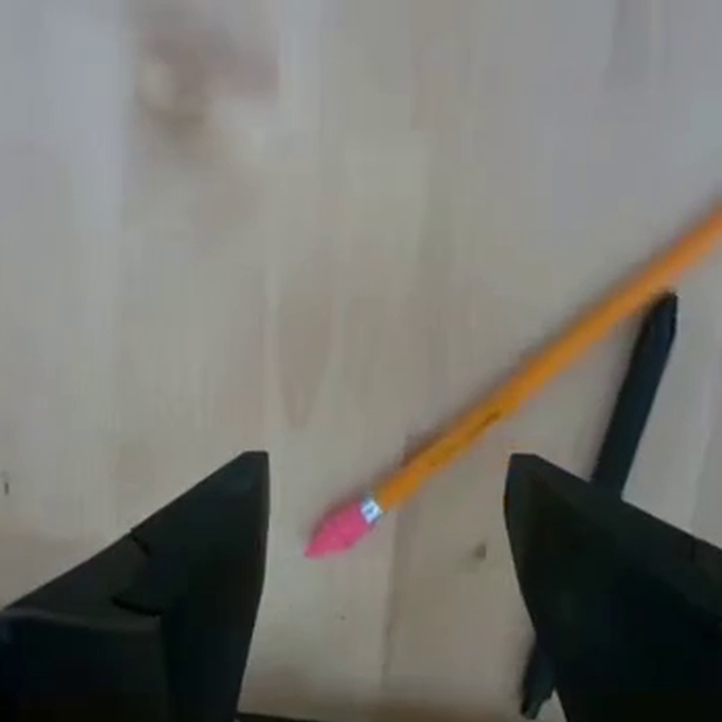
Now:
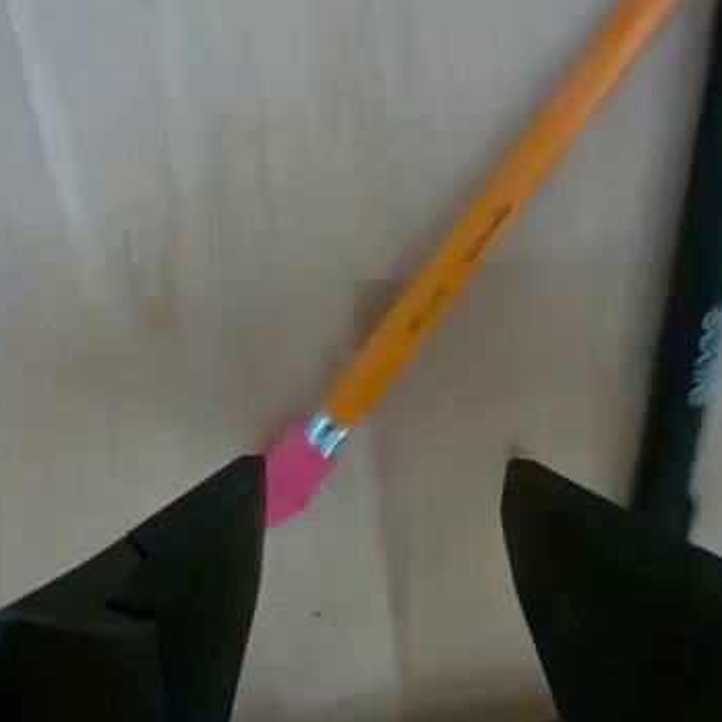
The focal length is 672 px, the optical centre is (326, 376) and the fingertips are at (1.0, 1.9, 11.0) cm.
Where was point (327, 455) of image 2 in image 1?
[369, 522]
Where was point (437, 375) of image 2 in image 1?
[443, 495]
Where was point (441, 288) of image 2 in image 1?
[454, 446]
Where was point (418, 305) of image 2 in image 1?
[438, 452]
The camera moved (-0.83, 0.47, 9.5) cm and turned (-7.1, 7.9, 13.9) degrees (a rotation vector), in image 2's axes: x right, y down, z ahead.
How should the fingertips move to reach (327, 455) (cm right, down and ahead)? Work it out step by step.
Match in image 1: (369, 522)
Lens distortion: small
With the camera's turn undone = (369, 522) rotated by (7.1, -7.9, -13.9) degrees = (300, 434)
Disparity in x = 300 - 327 = -27 px
Pixels from centre = 300 - 326 = -26 px
Depth = (focal length * move right - pixels from centre * move ahead) / disparity = (672 * (-0.83) - (-26) * 9.5) / (-27) = (-557.76 - (-247)) / (-27) = -310.76 / (-27) = 11.5 cm
Right of the camera = (x - centre x) * depth / focal length = (327 - 326) * 11.5 / 672 = 0.0 cm
Down from the camera = (y - centre y) * depth / focal length = (455 - 376) * 11.5 / 672 = 1.4 cm
From the fingertips = (right, down, depth) - fingertips = (0.0, 1.4, 11.5) - (1.0, 1.9, 11.0) = (-1.0, -0.5, 0.5) cm
Between the fingers? maybe
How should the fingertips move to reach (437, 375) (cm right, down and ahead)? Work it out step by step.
Match in image 1: (443, 495)
Lens distortion: small
With the camera's turn undone = (443, 495) rotated by (7.1, -7.9, -13.9) degrees = (364, 390)
Disparity in x = 364 - 437 = -73 px
Pixels from centre = 364 - 326 = 38 px
Depth = (focal length * move right - pixels from centre * move ahead) / disparity = (672 * (-0.83) - 38 * 9.5) / (-73) = (-557.76 - 361) / (-73) = -918.76 / (-73) = 12.6 cm
Right of the camera = (x - centre x) * depth / focal length = (437 - 326) * 12.6 / 672 = 2.1 cm
Down from the camera = (y - centre y) * depth / focal length = (375 - 376) * 12.6 / 672 = 0.0 cm
From the fingertips = (right, down, depth) - fingertips = (2.1, 0.0, 12.6) - (1.0, 1.9, 11.0) = (1.1, -1.9, 1.6) cm
Between the fingers? no
